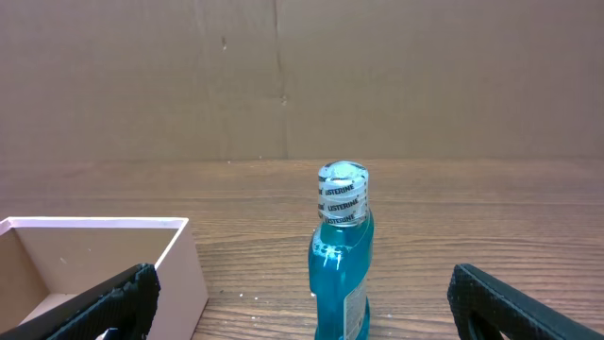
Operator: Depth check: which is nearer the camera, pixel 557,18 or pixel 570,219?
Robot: Pixel 570,219.
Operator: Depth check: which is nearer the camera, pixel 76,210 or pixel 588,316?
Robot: Pixel 588,316.
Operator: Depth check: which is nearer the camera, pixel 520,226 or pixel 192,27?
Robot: Pixel 520,226.
